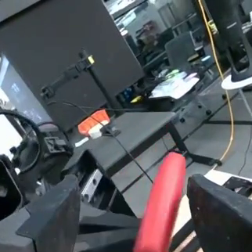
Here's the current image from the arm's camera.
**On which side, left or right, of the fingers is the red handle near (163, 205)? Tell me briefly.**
The red handle near (163, 205) is positioned to the gripper's right.

